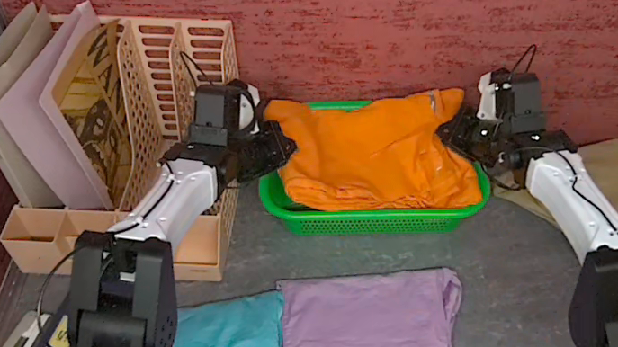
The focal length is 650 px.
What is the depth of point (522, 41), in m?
1.084
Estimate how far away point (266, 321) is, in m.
0.966
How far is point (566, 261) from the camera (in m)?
1.085
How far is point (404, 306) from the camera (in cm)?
100.2
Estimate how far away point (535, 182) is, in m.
0.820
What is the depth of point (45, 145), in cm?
94.9
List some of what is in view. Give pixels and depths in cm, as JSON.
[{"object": "brown patterned book", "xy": [88, 99], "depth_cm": 99.8}, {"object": "lilac folder", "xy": [66, 177], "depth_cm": 97.5}]
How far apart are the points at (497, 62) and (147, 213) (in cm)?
69.2
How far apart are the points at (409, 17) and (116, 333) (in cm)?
67.9
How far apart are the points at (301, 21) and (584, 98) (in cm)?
52.8
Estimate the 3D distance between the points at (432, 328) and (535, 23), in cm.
51.9
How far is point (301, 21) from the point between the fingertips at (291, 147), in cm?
20.5
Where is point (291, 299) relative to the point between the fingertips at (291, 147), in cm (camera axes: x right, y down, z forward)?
0.2, 24.1, -5.2
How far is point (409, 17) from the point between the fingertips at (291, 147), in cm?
28.2
